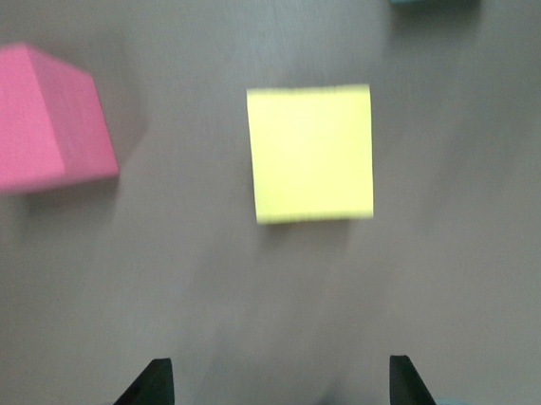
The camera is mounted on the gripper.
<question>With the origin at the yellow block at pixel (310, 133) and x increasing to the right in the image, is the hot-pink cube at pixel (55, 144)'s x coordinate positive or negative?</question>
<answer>negative</answer>
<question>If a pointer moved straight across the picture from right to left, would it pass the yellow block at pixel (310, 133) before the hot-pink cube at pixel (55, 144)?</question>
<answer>yes</answer>
